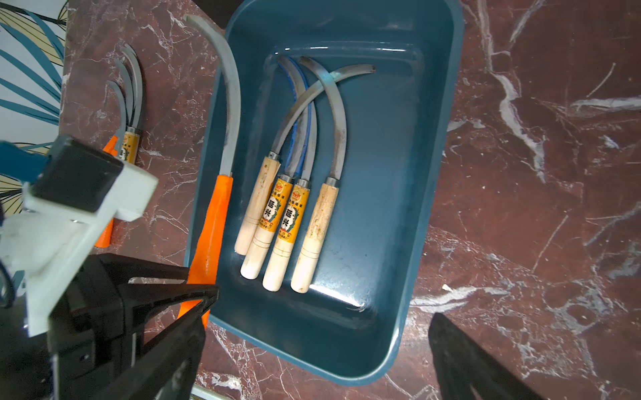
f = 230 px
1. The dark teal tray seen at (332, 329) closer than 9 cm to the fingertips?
no
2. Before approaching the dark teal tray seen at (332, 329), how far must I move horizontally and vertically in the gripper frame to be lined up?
right: 1.9 cm; down: 15.6 cm
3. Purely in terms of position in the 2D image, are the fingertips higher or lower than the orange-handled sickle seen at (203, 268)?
lower
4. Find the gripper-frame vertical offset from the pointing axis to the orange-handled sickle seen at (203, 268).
down: 5.5 cm
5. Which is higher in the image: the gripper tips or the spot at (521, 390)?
the gripper tips
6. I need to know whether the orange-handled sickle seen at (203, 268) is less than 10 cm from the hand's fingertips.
no
